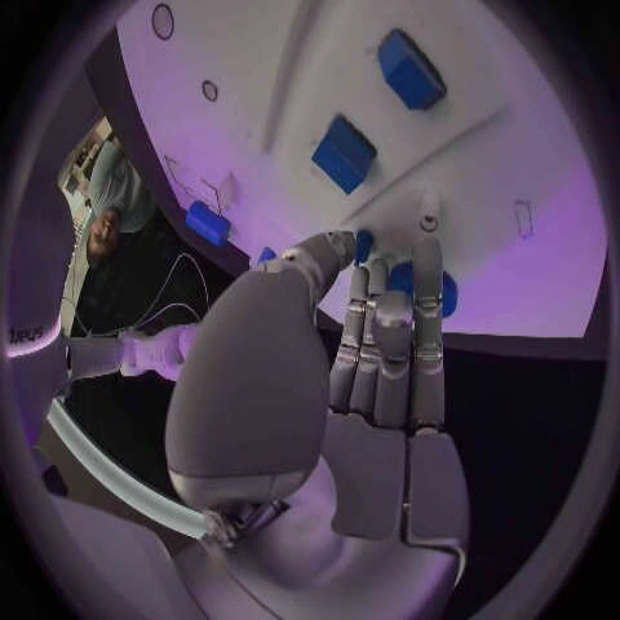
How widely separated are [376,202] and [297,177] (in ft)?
0.18

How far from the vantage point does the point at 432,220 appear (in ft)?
0.23

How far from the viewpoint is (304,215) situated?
0.14 metres

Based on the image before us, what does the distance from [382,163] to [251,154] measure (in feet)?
0.31

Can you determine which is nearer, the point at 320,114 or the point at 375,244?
the point at 320,114

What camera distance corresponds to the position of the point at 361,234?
12.5cm

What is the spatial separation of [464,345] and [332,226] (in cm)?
22.3

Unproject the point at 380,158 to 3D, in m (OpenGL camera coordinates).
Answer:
(0.031, 0.056, -0.064)

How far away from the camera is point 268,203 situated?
151mm

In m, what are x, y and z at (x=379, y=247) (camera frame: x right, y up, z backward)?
(0.054, 0.041, -0.130)

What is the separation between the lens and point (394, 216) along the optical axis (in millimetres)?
98

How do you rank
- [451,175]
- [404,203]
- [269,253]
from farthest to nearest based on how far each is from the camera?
[269,253] > [404,203] > [451,175]

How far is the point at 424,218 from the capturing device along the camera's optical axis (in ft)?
0.23

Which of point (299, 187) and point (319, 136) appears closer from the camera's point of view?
point (319, 136)

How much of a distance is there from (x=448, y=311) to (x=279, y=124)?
16.3cm

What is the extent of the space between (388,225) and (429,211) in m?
0.04

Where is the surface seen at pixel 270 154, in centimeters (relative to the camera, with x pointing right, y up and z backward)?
(-2.8, 8.5, -9.9)

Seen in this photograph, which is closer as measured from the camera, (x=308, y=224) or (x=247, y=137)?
(x=247, y=137)

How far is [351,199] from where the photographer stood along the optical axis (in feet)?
0.31

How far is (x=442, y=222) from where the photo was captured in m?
0.08

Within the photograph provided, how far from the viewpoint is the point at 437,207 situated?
0.07m

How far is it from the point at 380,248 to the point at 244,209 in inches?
5.91

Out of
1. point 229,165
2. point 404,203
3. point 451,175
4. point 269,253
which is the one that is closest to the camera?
point 451,175
